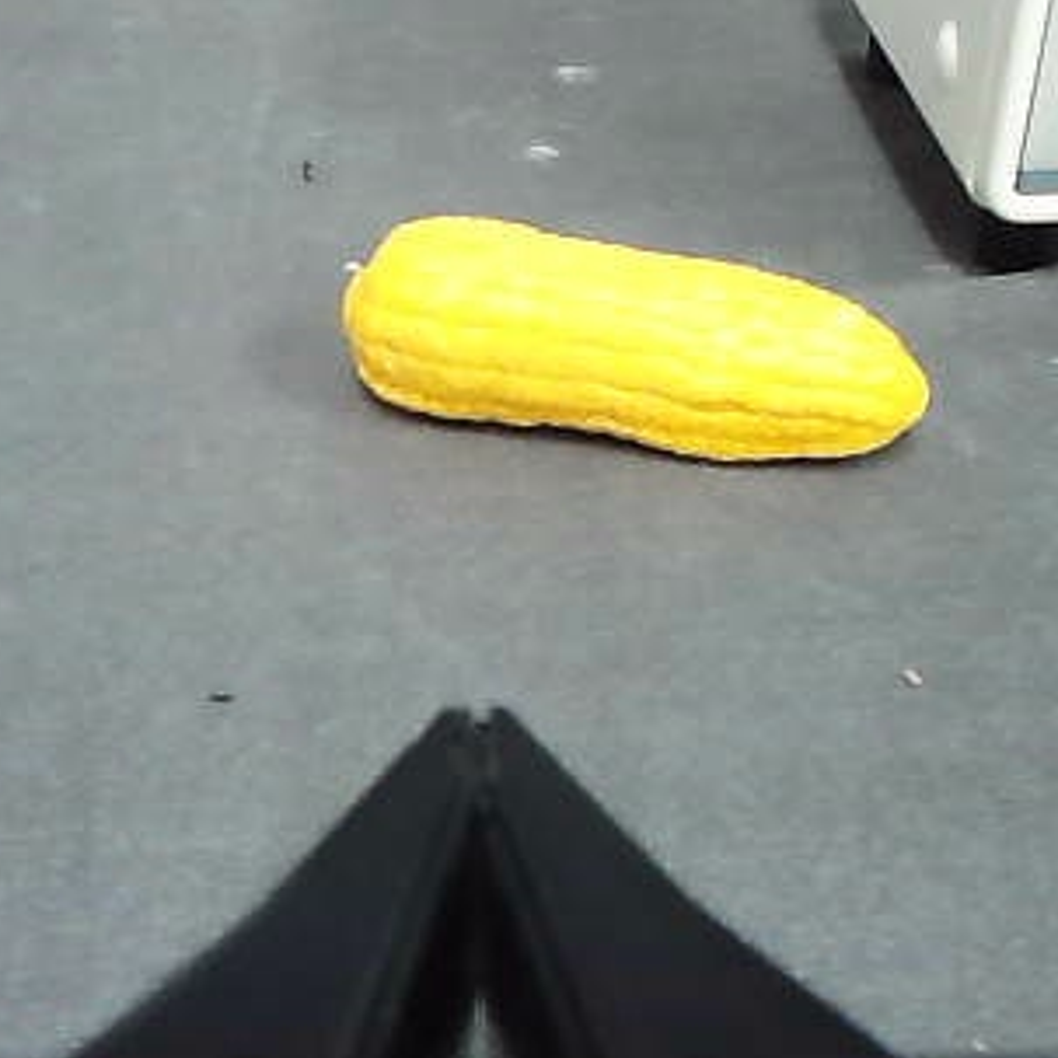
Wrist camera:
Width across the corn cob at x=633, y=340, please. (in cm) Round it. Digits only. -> 4
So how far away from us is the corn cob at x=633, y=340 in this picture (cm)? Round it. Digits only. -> 35
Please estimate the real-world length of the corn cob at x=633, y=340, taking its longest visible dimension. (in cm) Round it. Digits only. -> 14
